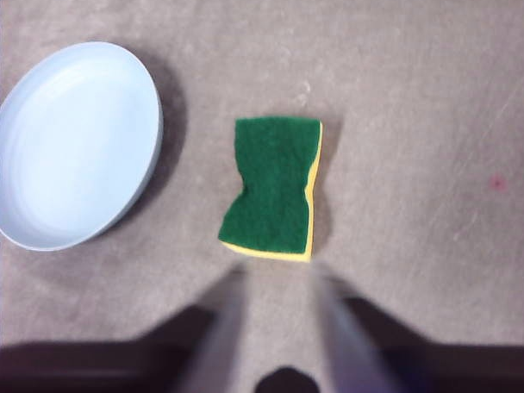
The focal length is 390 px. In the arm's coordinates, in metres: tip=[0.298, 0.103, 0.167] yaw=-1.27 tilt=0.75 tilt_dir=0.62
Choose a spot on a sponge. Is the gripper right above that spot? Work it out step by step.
Sponge: at (267, 223)
Where the gripper would land: (341, 299)
Error right in the picture ≈ -0.044 m
Error up in the picture ≈ 0.049 m
Picture right, in the arm's axes = (cos(yaw), sin(yaw)) = (cos(-1.27), sin(-1.27)) = (0.296, -0.955)
Picture up, in the arm's axes = (-sin(yaw), cos(yaw)) = (0.955, 0.296)
Move = error right · picture right + error up · picture up = -0.044 · (0.296, -0.955) + 0.049 · (0.955, 0.296) = (0.034, 0.057) m
Goal = tip + move = (0.298, 0.103) + (0.034, 0.057) = (0.332, 0.160) m
Distance to move = √(0.034² + 0.057²) = 0.066 m
Lined up (within 0.02 m)? 0.066 ≥ 0.02, so no
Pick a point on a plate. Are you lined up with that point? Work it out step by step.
Plate: at (81, 121)
Where the gripper would land: (341, 299)
Error right in the picture ≈ -0.249 m
Error up in the picture ≈ 0.173 m
Picture right, in the arm's axes = (cos(yaw), sin(yaw)) = (cos(-1.27), sin(-1.27)) = (0.296, -0.955)
Picture up, in the arm's axes = (-sin(yaw), cos(yaw)) = (0.955, 0.296)
Move = error right · picture right + error up · picture up = -0.249 · (0.296, -0.955) + 0.173 · (0.955, 0.296) = (0.092, 0.289) m
Goal = tip + move = (0.298, 0.103) + (0.092, 0.289) = (0.390, 0.392) m
Distance to move = √(0.092² + 0.289²) = 0.303 m
Lined up (within 0.02 m)? 0.303 ≥ 0.02, so no
